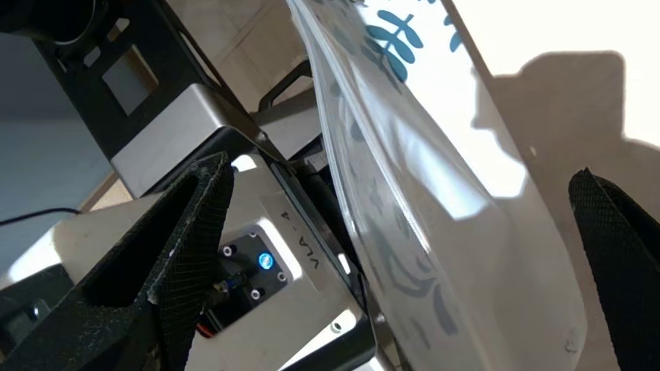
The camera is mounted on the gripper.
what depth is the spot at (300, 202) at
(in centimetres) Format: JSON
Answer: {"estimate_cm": 49}
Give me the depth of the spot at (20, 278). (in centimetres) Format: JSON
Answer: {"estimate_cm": 25}
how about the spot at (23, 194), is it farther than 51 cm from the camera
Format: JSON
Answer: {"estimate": true}
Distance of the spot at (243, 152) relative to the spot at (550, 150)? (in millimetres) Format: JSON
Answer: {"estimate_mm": 313}
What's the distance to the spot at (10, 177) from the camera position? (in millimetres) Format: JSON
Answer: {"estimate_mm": 1162}
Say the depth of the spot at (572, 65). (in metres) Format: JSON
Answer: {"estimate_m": 0.25}
